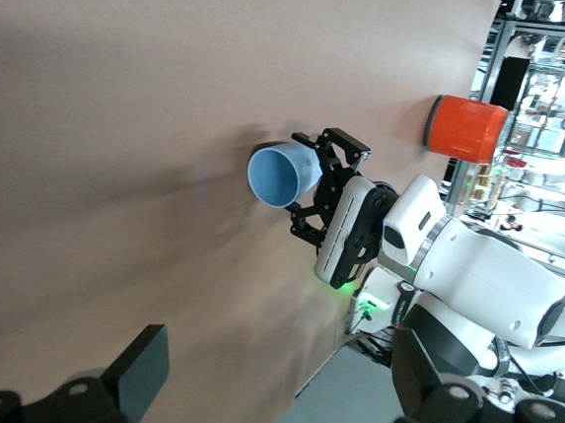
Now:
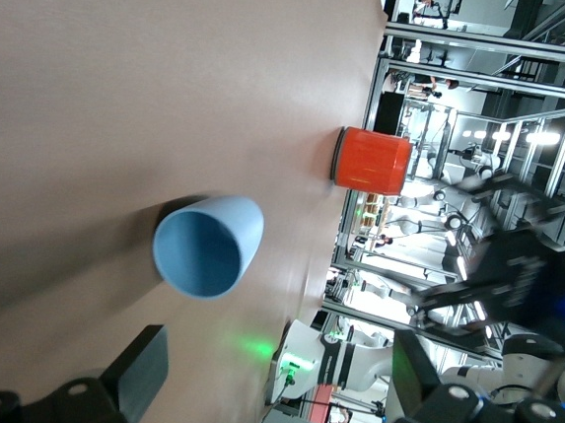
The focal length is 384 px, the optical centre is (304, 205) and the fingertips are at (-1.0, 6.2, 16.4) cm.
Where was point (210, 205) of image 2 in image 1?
[282, 147]
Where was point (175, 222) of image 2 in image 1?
[262, 157]
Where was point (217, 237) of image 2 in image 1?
[285, 168]
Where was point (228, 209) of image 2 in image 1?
[292, 151]
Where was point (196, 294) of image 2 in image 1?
[276, 203]
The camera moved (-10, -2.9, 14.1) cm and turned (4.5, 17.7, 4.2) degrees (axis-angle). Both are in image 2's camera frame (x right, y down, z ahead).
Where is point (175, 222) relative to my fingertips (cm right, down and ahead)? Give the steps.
In image 1: (262, 157)
Lens distortion: small
With the camera's turn undone = (262, 157) rotated by (-4.5, -17.7, -4.2) degrees = (132, 193)
Disparity in x = 132 − 175 = -43 px
Pixels from centre = 132 − 304 = -172 px
Depth = (focal length × move right − pixels from centre × move ahead) / disparity = (384 × (-10) − (-172) × 14.1) / (-43) = (-3840 − (-2425.2)) / (-43) = -1414.8 / (-43) = 32.9 cm
Right of the camera ≈ -11.2 cm
Down from the camera ≈ 1.5 cm
Offset = (right, down, depth) − fingertips = (-11.2, 1.5, 32.9) − (-1.0, 6.2, 16.4) = (-10.2, -4.7, 16.5) cm
Between the fingers? no
